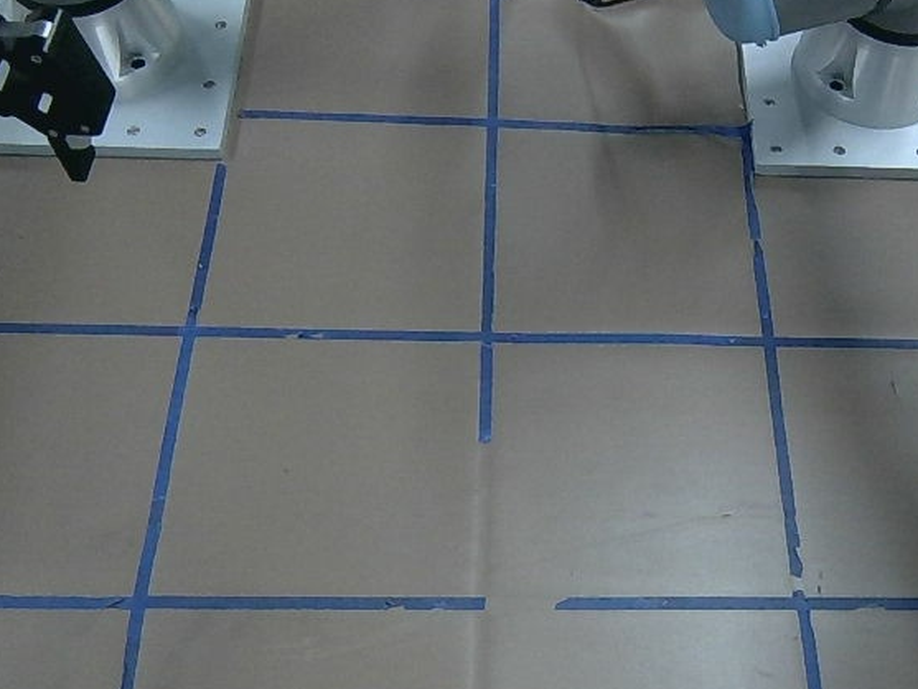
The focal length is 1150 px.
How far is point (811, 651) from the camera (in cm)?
84.6
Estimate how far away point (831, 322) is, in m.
0.99
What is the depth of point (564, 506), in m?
0.90
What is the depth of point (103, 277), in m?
0.99
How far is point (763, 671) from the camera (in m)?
0.83
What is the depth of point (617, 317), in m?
0.99
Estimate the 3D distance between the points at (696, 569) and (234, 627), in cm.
34.3
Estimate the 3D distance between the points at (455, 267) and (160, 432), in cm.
28.2
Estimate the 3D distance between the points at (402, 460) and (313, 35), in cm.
49.7
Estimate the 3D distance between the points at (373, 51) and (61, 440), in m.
0.49
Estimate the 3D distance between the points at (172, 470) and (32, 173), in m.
0.35
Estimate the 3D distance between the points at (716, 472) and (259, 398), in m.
0.37
